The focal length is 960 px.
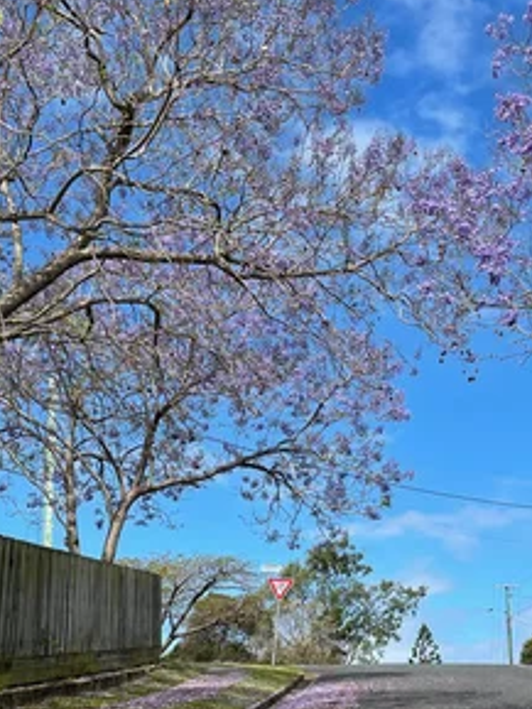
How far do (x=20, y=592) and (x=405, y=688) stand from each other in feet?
27.3

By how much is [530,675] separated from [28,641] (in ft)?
45.7

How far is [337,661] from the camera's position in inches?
1857

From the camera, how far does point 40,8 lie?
12.1 meters

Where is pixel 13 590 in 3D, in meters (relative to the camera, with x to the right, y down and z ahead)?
(-3.87, 3.65, 14.92)

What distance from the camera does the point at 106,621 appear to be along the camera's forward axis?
65.5 ft

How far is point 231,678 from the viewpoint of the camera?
21.4m

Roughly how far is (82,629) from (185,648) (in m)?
23.9

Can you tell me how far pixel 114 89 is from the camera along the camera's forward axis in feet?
42.8

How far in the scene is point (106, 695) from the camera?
16.5 m

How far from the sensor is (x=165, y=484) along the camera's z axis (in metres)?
24.6

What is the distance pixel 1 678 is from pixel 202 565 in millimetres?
22640

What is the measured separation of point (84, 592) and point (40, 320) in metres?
7.14

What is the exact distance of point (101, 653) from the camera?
19455 mm

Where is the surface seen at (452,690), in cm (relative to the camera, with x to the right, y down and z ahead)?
(365, 663, 1803)

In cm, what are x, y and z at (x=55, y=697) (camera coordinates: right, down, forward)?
(-345, 562, 1553)

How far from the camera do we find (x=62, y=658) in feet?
55.6
